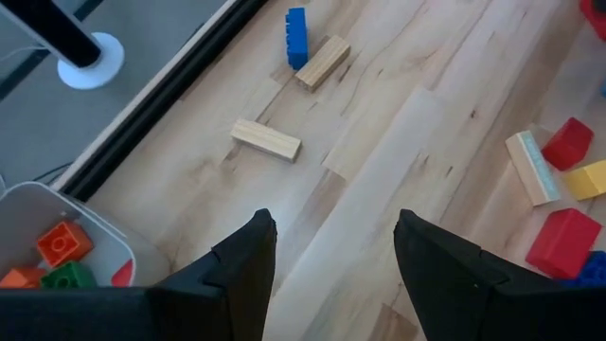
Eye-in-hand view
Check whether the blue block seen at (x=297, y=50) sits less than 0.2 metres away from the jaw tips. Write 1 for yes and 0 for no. 0
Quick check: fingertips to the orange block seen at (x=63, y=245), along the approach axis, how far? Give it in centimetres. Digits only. 16.1
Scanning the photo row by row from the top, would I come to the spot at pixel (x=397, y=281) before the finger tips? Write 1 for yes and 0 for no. 0
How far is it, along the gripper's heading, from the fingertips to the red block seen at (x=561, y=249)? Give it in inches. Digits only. 5.5
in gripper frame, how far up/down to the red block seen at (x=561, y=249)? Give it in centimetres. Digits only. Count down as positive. 10.4
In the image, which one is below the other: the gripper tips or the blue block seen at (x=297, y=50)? the gripper tips
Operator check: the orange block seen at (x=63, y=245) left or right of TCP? left
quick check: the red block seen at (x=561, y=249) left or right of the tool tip right
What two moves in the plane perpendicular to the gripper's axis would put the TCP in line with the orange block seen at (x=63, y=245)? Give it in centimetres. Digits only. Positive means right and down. [-25.1, 11.5]
